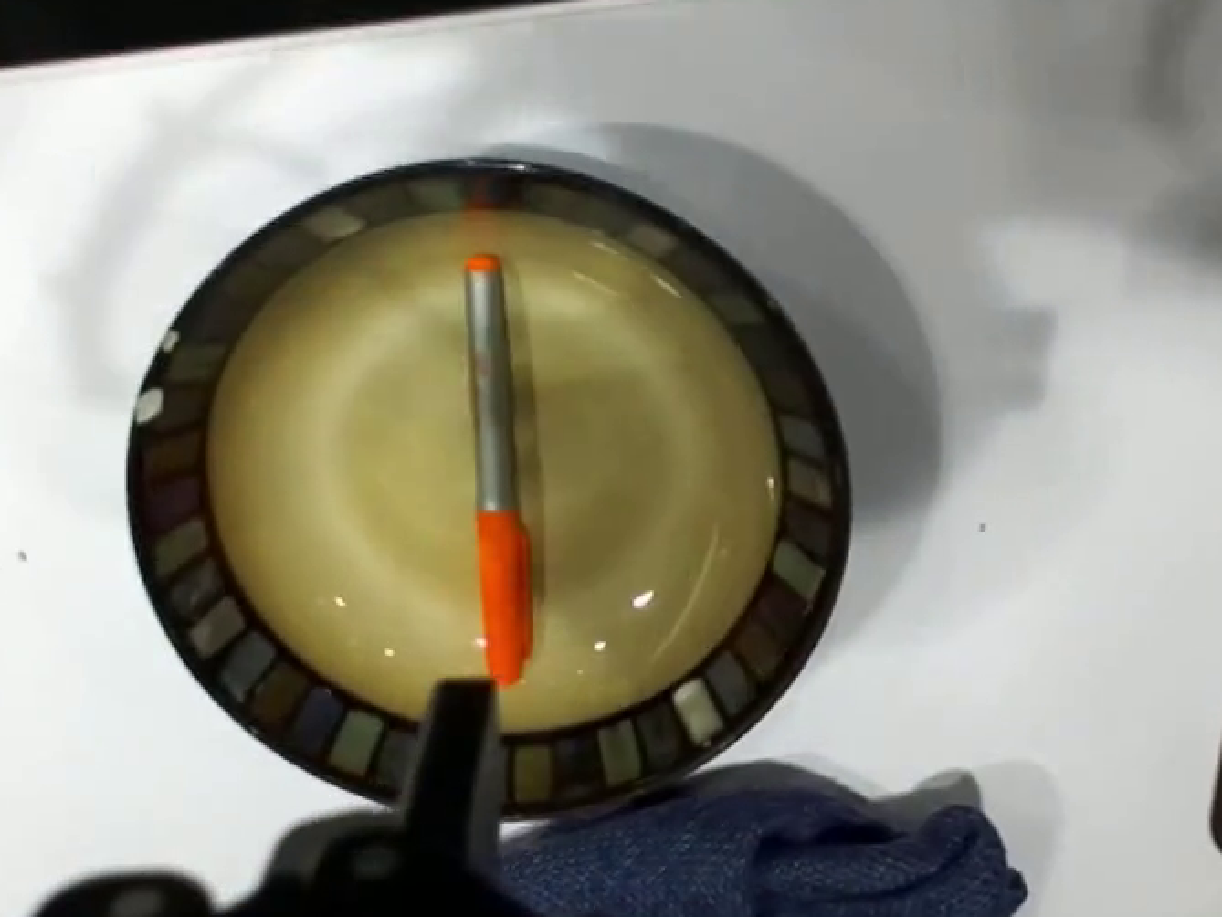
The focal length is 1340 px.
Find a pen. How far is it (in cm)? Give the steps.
Position in the image: (495, 411)
Edges: (491, 254), (510, 684)
Span in the image = √((510 - 491)² + (684 - 254)²) = 430 px
True span ≈ 13.8 cm
Depth = focal length · true span / span in the image = 1340 · 13.8 / 430 = 43.0 cm
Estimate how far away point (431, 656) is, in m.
0.44
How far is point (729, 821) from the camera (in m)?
0.45
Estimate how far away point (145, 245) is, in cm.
38.7
